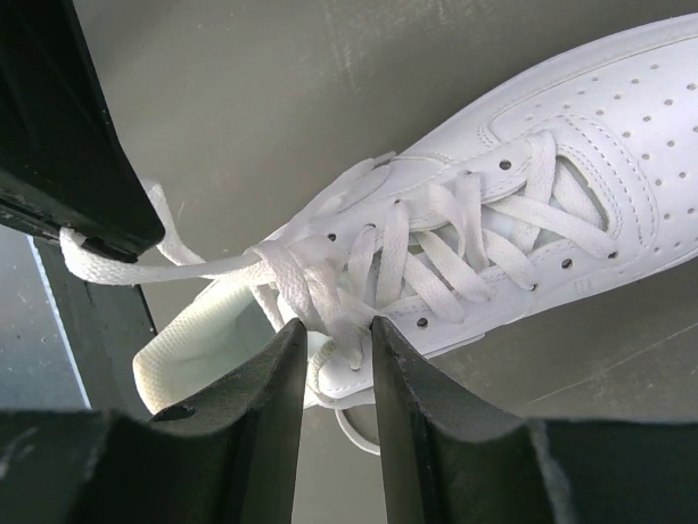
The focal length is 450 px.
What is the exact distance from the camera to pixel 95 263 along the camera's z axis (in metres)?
0.109

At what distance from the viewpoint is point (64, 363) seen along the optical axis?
42.6 centimetres

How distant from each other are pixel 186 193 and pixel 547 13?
253 mm

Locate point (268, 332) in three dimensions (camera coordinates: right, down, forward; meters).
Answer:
(-0.048, 0.041, 0.263)

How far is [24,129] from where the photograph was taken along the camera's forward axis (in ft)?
0.318

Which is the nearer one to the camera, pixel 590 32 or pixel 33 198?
pixel 33 198

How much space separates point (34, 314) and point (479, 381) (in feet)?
1.423

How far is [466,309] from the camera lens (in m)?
0.146

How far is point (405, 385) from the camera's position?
90mm

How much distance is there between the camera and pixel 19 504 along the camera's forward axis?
0.096 feet

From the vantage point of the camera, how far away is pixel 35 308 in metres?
0.439

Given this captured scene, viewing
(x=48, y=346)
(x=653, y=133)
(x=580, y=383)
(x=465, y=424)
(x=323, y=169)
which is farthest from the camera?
(x=48, y=346)

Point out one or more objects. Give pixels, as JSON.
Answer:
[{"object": "bunched laces", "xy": [329, 291]}]

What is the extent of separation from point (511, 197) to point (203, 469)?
0.432ft

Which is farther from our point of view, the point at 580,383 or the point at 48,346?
the point at 48,346

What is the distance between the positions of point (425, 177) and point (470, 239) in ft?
0.111

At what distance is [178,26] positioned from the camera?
0.310 meters

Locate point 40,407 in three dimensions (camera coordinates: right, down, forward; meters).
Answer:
(-0.320, 0.151, 0.457)
